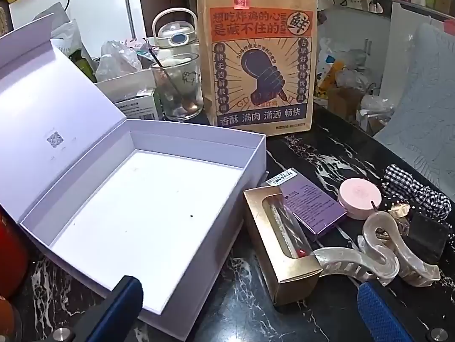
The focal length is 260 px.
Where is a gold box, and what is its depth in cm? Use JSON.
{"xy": [290, 278], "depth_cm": 18.3}
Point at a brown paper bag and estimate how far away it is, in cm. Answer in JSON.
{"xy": [257, 35], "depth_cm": 28.0}
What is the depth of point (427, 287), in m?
0.206
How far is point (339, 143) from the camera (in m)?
0.377
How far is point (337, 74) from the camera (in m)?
1.779
